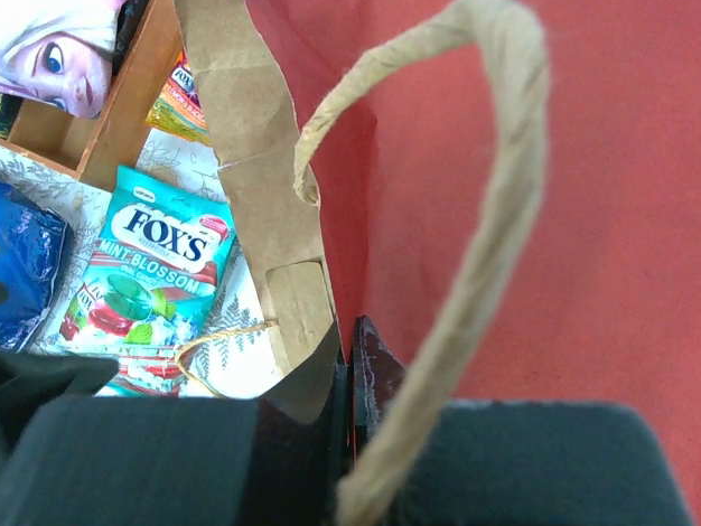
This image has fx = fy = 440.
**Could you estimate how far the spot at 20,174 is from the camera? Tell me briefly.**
From the lens, the spot at 20,174 is about 44.3 cm away.

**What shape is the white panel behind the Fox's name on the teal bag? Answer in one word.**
Oval

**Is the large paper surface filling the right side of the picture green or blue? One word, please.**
Red

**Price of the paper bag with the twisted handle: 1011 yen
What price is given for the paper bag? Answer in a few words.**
1011 yen

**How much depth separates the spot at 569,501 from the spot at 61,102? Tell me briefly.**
The spot at 61,102 is farther from the camera than the spot at 569,501 by 31.3 cm.

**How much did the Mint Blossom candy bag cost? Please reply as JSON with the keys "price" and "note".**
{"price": null, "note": "The photo doesn't show what the bag cost, so I can't tell."}

